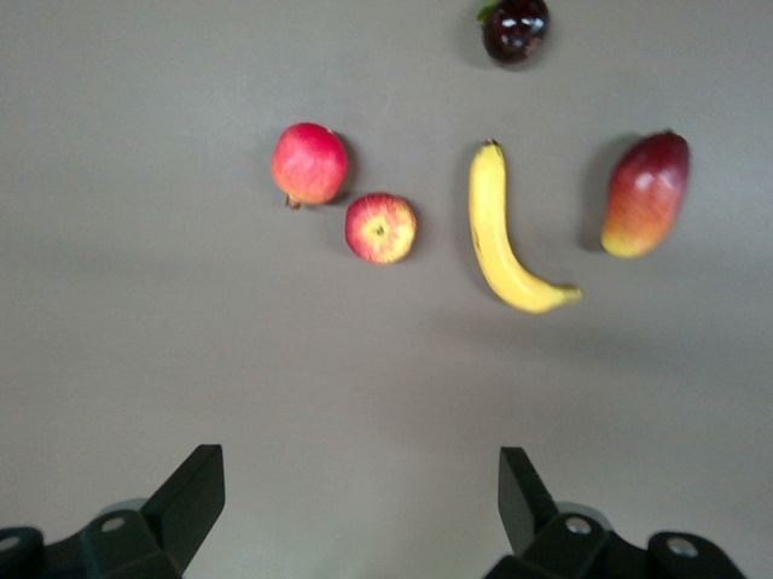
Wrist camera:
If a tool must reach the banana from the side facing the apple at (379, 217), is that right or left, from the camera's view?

Left.

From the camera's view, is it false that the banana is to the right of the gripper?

No.

